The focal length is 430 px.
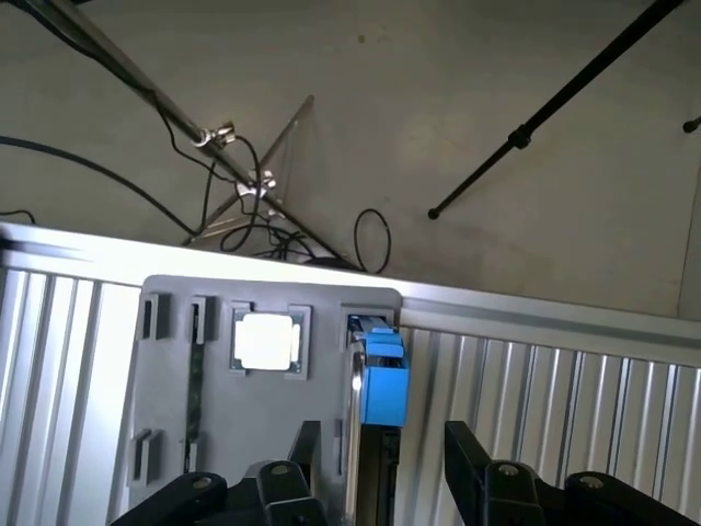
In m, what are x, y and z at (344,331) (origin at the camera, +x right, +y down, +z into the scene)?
(-0.004, 0.048, 0.327)

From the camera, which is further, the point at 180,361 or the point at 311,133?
the point at 311,133

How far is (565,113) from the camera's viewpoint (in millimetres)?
1218

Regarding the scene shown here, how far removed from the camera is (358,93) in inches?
47.40

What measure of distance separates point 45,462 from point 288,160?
96.3 cm

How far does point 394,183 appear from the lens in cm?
119.6

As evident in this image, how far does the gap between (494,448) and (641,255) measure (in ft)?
3.686

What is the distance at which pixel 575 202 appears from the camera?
120.8cm

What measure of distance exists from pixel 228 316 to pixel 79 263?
5.23 inches

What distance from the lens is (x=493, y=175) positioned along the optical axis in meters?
1.205

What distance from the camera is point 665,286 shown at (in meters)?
1.205

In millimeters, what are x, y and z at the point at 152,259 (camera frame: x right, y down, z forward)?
(-161, -7, 350)

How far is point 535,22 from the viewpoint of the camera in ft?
4.036

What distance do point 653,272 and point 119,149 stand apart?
1537mm

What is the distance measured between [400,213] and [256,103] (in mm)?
503

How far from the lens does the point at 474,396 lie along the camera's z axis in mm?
352

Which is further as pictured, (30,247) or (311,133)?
(311,133)

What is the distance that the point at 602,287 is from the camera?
47.26 inches

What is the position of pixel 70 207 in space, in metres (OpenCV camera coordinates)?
(-0.775, -0.168, 1.185)

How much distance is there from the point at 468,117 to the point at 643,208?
561 mm

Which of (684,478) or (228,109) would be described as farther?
(228,109)
